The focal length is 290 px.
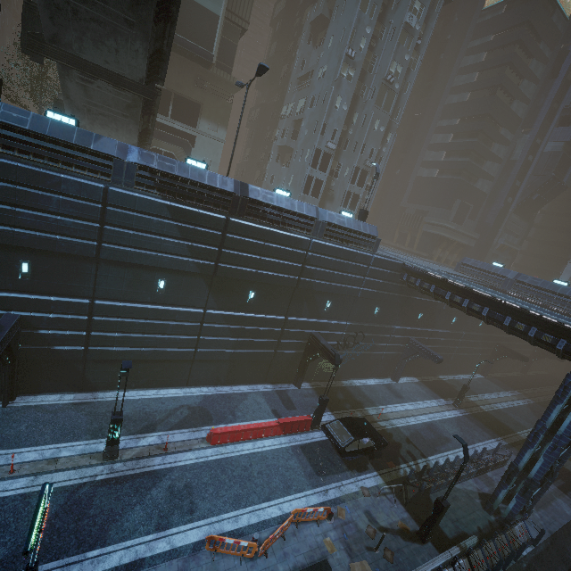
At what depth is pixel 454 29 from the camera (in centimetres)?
4603

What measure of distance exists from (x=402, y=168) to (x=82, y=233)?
171ft

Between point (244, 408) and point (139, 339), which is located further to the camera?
point (244, 408)

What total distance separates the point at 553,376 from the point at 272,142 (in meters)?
59.6

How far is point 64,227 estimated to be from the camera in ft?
44.1

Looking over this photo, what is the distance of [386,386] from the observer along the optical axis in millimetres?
28016

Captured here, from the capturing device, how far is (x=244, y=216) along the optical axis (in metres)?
17.4

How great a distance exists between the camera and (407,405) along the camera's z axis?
25.9 m

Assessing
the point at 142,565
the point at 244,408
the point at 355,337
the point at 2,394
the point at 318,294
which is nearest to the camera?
the point at 142,565

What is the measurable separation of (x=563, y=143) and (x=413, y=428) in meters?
51.4

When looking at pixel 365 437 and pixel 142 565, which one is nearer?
pixel 142 565

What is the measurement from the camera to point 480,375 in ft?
127

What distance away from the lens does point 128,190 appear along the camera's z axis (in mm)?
14359

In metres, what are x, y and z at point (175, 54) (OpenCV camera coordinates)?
(-10.69, -22.38, 27.70)

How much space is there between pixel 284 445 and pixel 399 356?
16.7 metres

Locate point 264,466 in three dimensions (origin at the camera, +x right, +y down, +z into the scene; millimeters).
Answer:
(-1150, 9907, 15656)

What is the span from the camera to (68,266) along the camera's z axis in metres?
14.2

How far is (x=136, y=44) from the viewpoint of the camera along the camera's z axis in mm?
13422

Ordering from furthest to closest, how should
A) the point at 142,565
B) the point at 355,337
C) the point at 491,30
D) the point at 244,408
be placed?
the point at 491,30, the point at 355,337, the point at 244,408, the point at 142,565

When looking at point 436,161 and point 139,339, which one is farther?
point 436,161

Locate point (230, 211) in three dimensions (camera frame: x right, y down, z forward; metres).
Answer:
(-3.25, -4.36, 16.92)

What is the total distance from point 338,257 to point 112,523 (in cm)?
1855

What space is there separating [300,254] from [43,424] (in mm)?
16768
